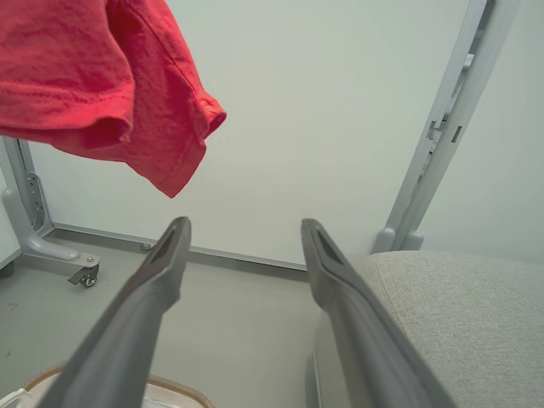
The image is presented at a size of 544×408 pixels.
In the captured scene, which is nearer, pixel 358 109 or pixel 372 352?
pixel 372 352

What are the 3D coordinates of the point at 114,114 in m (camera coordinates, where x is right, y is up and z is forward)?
(-0.072, 0.041, 0.118)

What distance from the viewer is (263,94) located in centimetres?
59.7

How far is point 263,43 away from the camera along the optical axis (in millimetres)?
552

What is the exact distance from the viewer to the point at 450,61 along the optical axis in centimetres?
56.8

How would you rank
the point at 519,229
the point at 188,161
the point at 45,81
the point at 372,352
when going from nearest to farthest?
the point at 372,352, the point at 45,81, the point at 188,161, the point at 519,229

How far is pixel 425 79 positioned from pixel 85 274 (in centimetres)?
89.4

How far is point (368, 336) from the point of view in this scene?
0.221 ft

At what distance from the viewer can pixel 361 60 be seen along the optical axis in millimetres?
567

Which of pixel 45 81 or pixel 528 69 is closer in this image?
pixel 45 81

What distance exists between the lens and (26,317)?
1.869 ft

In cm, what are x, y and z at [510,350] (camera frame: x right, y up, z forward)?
(23.5, -14.5, 29.2)

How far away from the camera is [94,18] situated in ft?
0.35

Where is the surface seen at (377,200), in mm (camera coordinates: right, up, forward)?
(249, 9, 701)

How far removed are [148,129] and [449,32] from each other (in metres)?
0.63

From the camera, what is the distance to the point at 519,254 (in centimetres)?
74.7

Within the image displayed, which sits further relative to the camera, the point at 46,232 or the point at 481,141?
the point at 46,232

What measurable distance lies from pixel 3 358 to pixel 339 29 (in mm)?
943

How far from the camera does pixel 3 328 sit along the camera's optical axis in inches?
20.99

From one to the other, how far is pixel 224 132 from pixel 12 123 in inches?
21.40

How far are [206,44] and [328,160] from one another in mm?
363

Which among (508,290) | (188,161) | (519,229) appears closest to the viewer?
(188,161)

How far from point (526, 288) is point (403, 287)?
0.501 feet
